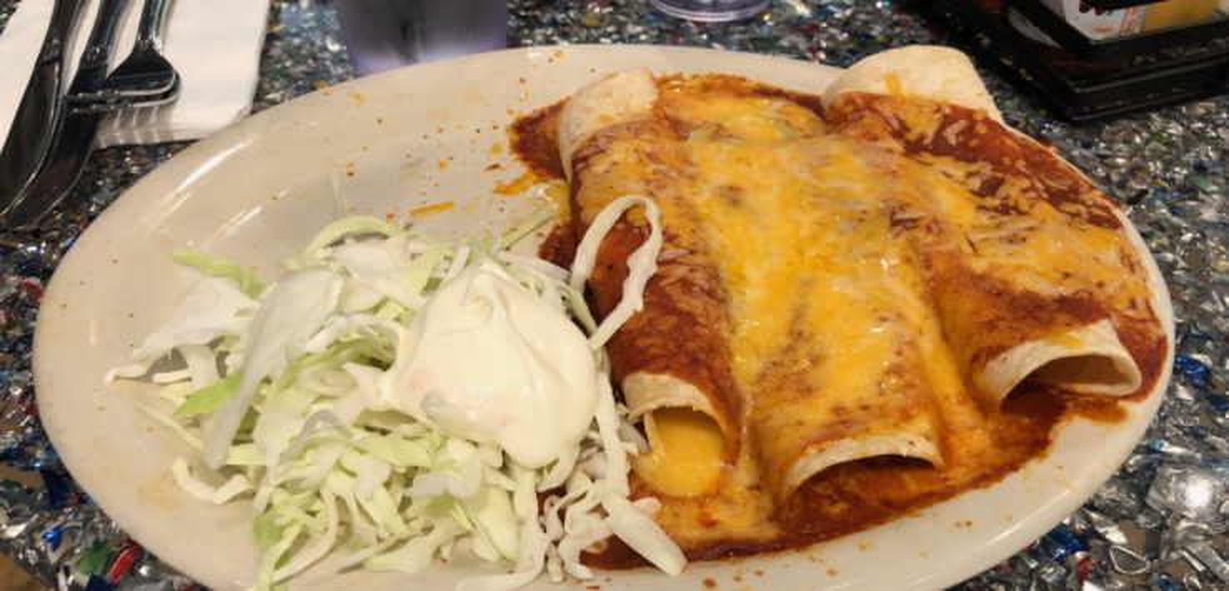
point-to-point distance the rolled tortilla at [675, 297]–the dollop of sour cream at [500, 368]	0.06 metres
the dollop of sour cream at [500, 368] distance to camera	0.41 metres
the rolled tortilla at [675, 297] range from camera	0.44 metres
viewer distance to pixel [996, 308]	0.44 metres
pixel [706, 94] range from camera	0.55 metres
